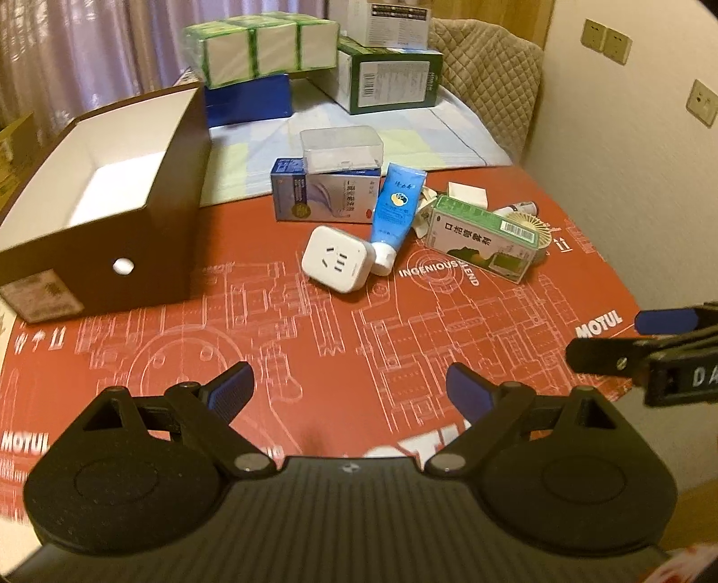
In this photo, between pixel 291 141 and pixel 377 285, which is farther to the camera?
pixel 291 141

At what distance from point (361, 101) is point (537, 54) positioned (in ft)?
2.21

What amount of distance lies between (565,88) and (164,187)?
1.10 m

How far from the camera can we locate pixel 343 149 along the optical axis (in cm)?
33.8

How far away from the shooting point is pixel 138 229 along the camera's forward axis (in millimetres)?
234

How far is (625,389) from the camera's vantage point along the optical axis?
0.874ft

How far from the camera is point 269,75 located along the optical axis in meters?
0.51

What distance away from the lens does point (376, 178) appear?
358mm

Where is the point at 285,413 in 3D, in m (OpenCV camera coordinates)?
(-0.057, 0.108, 0.264)

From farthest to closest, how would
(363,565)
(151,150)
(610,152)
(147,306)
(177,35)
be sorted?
(177,35), (610,152), (151,150), (147,306), (363,565)

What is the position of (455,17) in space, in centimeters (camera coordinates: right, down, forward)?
(28.0, -73.8, 67.0)

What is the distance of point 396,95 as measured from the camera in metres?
0.61

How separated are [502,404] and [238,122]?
0.66 metres

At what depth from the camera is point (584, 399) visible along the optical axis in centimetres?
7.5

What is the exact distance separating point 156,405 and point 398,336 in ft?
0.84

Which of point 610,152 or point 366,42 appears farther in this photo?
point 610,152

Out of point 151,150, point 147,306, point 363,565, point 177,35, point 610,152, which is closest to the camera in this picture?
point 363,565

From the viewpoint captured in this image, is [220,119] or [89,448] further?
[220,119]

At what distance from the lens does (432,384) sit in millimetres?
285

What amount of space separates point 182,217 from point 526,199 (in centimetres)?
48.8

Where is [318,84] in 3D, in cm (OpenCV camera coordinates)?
(-8.4, -47.9, 69.5)

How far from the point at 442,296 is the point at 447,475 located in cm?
29.8

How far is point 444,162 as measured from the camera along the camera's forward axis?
1.681 ft
